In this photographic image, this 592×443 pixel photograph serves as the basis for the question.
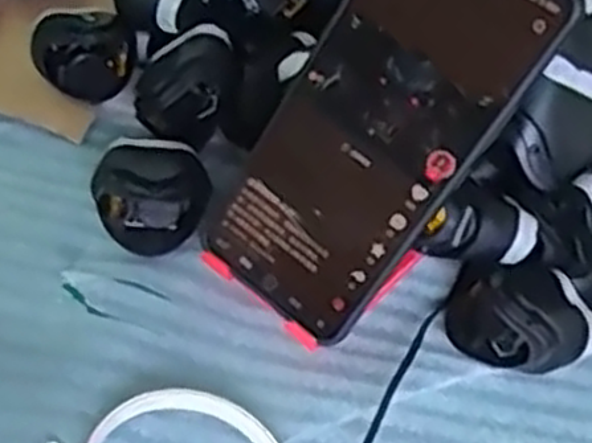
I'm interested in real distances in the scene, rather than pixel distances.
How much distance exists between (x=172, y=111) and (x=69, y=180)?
62mm

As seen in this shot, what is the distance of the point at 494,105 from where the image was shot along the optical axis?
1.194 ft

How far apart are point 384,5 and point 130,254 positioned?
15.6 centimetres

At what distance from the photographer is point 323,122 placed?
0.394 meters

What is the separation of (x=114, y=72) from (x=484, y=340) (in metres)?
0.227

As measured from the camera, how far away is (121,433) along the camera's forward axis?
37.6 centimetres

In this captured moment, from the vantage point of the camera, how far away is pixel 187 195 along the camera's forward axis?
0.427 m

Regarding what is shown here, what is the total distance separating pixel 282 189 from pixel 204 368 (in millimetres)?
85

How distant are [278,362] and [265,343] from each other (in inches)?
0.47

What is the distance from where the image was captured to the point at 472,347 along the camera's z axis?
0.442 meters

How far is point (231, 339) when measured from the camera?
1.393ft

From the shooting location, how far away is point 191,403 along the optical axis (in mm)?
384

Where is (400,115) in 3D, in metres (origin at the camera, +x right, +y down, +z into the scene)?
(0.039, -0.040, 0.380)

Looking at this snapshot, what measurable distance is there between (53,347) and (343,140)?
0.151 m

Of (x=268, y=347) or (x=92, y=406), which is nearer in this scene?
(x=92, y=406)

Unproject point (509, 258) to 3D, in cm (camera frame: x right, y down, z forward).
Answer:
(9.1, 1.7, 43.2)

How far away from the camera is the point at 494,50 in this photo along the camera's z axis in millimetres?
362

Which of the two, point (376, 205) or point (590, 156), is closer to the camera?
point (376, 205)

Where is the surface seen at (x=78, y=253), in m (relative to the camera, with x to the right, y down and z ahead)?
(-0.102, 0.015, 0.435)

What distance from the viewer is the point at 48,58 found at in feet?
1.589
